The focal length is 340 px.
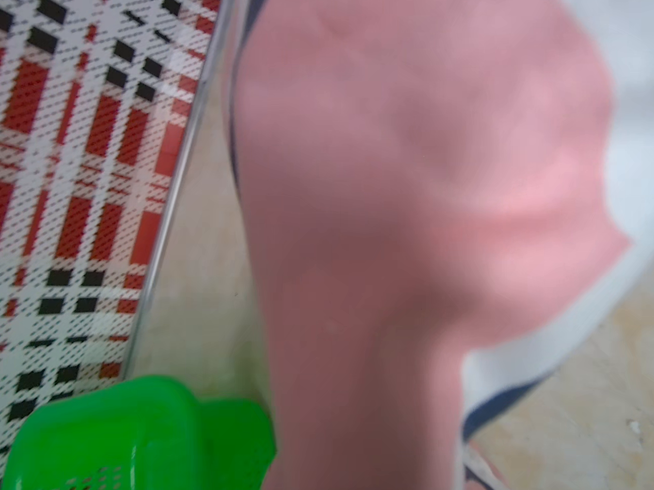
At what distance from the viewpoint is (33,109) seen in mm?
380

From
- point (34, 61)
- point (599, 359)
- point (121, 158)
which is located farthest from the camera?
point (121, 158)

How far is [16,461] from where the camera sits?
1.150 ft

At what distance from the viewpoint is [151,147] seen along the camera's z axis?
1.518ft

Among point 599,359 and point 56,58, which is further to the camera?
point 56,58

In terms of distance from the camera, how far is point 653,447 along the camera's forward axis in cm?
16.8

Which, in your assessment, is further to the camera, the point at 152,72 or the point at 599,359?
the point at 152,72

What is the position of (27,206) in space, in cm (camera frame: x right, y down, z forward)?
(-31.0, -4.0, 39.8)

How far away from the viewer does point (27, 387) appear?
441 mm

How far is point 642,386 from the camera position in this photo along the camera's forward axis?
6.77 inches

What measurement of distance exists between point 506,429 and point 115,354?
1.404ft

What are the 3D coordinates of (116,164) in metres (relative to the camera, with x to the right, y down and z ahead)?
(-0.256, -0.095, 0.452)

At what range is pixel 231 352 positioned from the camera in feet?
1.111

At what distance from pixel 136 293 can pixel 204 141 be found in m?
0.186

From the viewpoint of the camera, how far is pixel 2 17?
0.345 metres

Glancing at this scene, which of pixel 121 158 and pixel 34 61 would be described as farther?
pixel 121 158

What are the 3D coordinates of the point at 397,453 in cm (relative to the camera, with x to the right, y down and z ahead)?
(1.5, 3.9, 7.0)

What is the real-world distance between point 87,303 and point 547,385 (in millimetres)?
502

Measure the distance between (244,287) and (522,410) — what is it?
24.7 cm

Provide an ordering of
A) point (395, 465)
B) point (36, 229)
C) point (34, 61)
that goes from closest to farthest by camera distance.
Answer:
point (395, 465)
point (34, 61)
point (36, 229)

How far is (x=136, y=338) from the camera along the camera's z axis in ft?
1.396

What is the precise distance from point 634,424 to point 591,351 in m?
0.039

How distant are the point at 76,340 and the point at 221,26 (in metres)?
0.400
